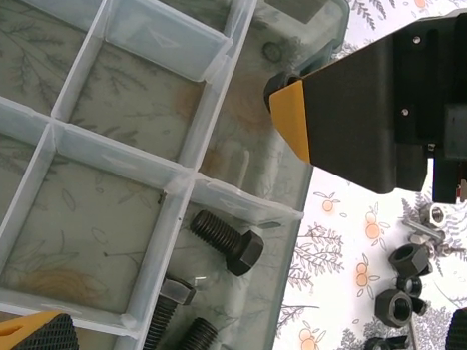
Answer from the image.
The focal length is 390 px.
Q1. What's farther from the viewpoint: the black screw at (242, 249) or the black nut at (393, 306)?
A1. the black nut

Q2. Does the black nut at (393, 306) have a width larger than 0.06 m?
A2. nope

